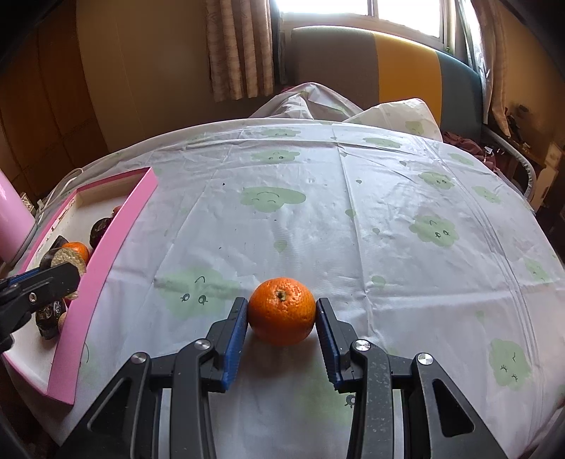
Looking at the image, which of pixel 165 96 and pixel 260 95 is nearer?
pixel 260 95

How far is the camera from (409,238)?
0.575 ft

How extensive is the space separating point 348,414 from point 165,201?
0.277 metres

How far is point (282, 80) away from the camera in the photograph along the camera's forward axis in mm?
875

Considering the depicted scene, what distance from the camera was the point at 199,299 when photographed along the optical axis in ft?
0.483

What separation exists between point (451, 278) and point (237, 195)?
0.749 feet

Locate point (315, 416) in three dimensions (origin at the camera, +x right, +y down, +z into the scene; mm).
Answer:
(19, 93, 91)

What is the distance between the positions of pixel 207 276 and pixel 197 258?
0.023 m

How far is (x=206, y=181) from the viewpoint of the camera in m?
0.258

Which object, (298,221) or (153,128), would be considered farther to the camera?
(153,128)

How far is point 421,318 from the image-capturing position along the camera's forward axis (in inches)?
4.88

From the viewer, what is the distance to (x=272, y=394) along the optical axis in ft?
0.333

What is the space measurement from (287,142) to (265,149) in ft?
0.133

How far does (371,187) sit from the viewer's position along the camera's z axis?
0.229m

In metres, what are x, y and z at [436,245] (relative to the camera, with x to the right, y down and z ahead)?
(0.148, -0.001, 0.167)

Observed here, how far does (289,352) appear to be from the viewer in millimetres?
119

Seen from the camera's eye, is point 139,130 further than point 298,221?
Yes
